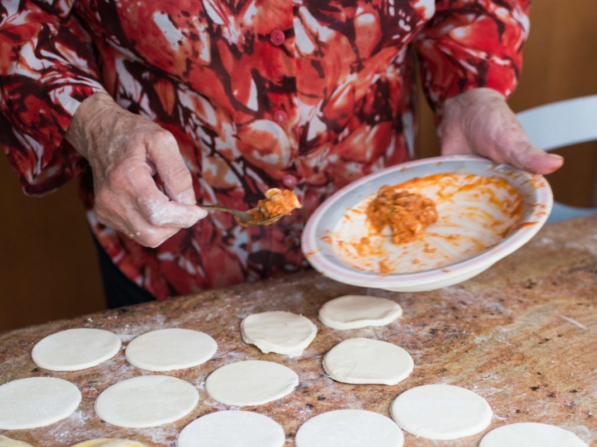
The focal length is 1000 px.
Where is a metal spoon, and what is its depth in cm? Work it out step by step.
Location: (243, 215)
Edge pixels: (200, 206), (281, 218)
Size in the image = √((281 - 200)² + (218 - 206)²) = 82 px
Real size ≈ 7.4 cm
Depth = focal length · real size / size in the image = 1000 · 7.4 / 82 = 90.2 cm
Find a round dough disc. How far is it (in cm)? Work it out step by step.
Location: (147, 402)
Edge pixels: (95, 408), (198, 394)
Size in the image = √((198 - 95)² + (408 - 394)²) = 104 px
Real size ≈ 8.2 cm
Depth = focal length · real size / size in the image = 1000 · 8.2 / 104 = 78.8 cm
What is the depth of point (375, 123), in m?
1.00
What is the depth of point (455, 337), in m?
0.87
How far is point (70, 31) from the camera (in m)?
0.92
